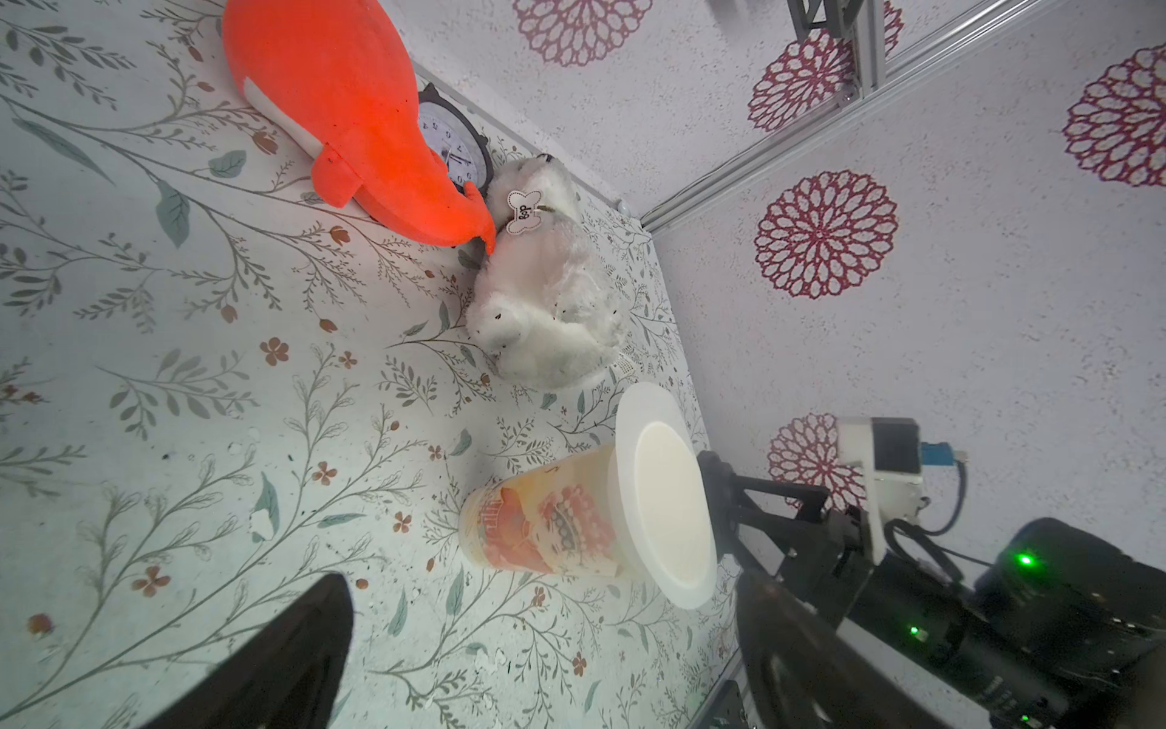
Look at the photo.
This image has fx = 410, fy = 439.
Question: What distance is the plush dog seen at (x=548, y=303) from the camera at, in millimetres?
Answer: The depth is 325 mm.

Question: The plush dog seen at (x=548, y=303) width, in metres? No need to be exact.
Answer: Probably around 0.11 m.

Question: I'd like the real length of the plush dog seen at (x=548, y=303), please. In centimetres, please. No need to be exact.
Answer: Estimated 21 cm.

